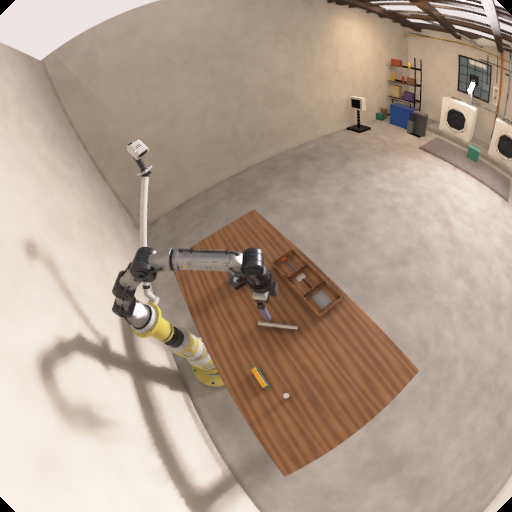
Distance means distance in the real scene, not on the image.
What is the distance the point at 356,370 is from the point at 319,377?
14.6cm

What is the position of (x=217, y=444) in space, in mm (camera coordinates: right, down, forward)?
(-275, 1347, 1072)

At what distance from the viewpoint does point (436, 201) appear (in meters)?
1.951

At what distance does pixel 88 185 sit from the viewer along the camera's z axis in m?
1.627

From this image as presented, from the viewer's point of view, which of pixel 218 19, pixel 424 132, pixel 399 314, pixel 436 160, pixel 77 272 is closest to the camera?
pixel 77 272

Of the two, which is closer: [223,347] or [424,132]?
[223,347]

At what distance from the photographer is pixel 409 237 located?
69.40 inches

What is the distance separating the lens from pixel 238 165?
3216mm

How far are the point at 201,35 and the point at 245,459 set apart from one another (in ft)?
14.237

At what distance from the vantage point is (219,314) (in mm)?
960

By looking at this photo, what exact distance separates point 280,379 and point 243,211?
2.148 meters

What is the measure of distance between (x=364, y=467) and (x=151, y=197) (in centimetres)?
377.0

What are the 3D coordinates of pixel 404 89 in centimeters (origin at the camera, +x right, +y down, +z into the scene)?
(438.0, -491.0, 373.9)

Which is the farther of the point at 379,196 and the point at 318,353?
the point at 379,196

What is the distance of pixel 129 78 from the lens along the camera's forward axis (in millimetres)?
1588

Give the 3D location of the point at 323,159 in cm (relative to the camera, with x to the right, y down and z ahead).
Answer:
(107.4, -153.5, 301.3)

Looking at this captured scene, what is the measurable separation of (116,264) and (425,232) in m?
3.043

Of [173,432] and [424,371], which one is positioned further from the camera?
[424,371]

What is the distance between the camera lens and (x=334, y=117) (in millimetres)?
3463

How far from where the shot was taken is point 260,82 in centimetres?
243.7

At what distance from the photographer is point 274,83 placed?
2533 mm

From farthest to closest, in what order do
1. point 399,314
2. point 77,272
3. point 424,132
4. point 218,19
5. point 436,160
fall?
point 424,132, point 436,160, point 218,19, point 399,314, point 77,272

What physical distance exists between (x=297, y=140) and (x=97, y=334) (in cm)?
396.9
